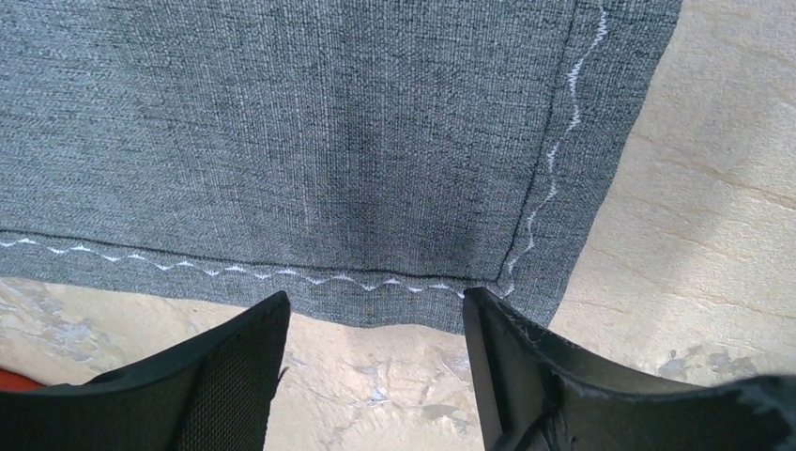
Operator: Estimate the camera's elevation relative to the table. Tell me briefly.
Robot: The camera is 118 millimeters above the table.
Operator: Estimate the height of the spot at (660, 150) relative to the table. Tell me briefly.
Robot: Measured up from the table, the spot at (660, 150) is at 0 millimeters.
